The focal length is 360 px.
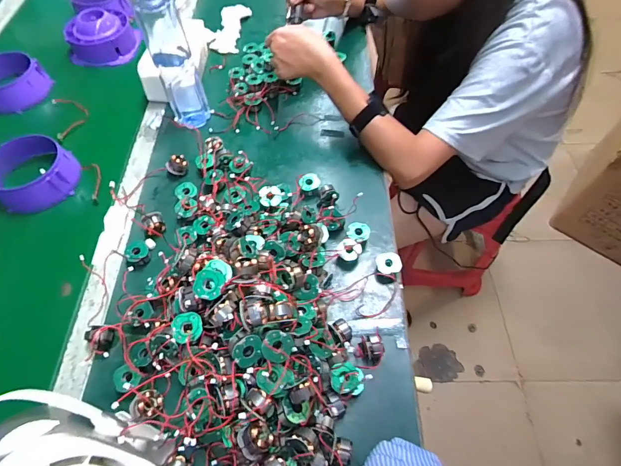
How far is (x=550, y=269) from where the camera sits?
123.9cm

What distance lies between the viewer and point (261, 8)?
0.862 metres

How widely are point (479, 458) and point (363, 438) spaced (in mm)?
840

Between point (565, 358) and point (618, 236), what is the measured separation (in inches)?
17.68

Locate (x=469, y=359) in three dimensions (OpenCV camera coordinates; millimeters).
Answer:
(486, 386, 1114)

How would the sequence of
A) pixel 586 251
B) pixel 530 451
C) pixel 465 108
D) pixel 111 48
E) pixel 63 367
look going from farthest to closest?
pixel 586 251, pixel 530 451, pixel 111 48, pixel 465 108, pixel 63 367

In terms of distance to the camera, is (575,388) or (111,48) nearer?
(111,48)

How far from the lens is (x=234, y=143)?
64.1cm

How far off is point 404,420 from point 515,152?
581 millimetres

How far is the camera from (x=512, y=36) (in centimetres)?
53.0

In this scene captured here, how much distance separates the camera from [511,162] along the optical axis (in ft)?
2.497

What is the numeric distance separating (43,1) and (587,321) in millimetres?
2001

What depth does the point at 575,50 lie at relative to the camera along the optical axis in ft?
1.879

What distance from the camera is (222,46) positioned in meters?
0.776

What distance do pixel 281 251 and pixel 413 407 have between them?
9.63 inches

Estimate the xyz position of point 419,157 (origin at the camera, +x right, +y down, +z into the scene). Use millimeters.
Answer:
(171, -118, 572)

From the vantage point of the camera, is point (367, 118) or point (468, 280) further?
point (468, 280)

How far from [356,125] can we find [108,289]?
43.7 centimetres

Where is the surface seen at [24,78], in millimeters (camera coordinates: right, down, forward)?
(-538, -290, 684)

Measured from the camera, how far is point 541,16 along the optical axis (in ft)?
1.713

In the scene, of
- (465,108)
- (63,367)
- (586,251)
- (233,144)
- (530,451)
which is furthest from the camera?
(586,251)

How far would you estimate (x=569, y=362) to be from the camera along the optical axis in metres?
1.256

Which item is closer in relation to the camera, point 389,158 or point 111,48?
point 389,158
